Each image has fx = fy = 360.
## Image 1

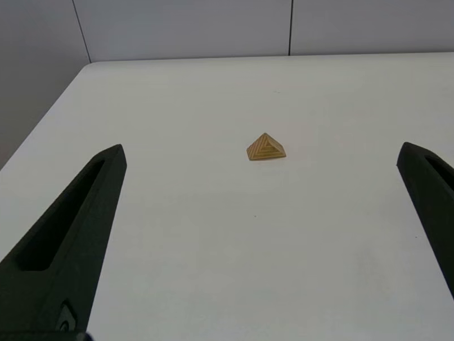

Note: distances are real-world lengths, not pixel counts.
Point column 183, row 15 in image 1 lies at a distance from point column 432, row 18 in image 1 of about 46.5 cm.
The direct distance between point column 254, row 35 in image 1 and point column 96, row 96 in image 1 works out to 31.0 cm.
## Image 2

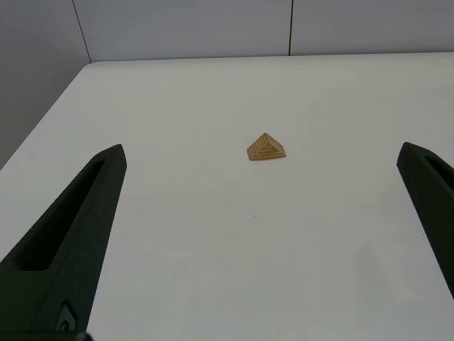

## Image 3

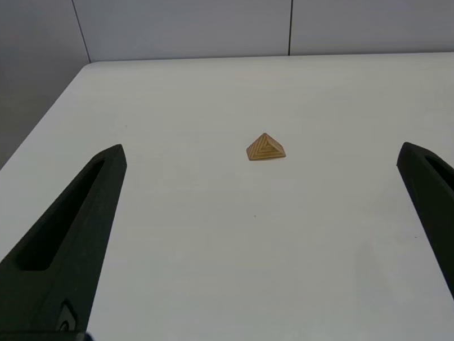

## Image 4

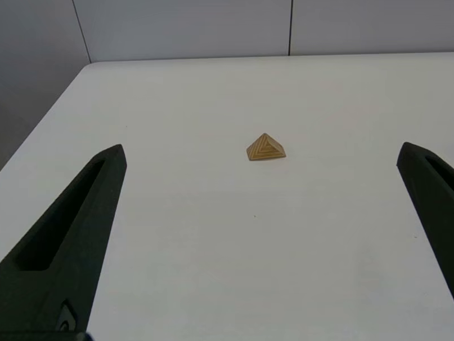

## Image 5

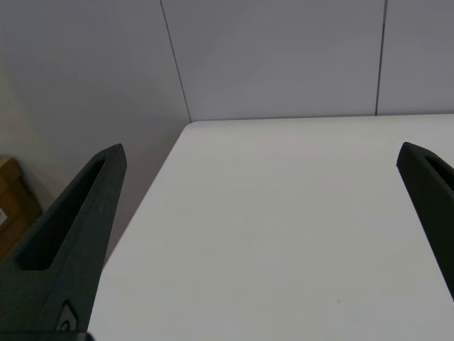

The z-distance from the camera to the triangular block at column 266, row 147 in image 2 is 45.8 cm.
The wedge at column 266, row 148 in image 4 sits 45.9 cm from the camera.
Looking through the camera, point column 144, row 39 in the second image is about 70.3 cm away.
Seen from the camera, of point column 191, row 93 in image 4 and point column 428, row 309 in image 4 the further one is point column 191, row 93 in image 4.
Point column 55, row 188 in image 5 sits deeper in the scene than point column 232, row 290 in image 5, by 68.4 cm.
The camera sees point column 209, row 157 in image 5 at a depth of 69.3 cm.
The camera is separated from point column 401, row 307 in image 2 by 29.9 cm.
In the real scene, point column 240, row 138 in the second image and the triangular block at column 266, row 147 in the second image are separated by 5.2 cm, point to point.
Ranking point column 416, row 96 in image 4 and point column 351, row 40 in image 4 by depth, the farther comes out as point column 351, row 40 in image 4.
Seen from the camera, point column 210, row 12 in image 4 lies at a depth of 66.5 cm.
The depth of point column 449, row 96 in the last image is 66.5 cm.
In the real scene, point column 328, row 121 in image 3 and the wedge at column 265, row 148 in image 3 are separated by 12.5 cm, point to point.
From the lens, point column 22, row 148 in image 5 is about 106.3 cm away.
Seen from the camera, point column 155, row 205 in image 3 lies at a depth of 40.7 cm.
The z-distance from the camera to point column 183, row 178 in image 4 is 44.0 cm.
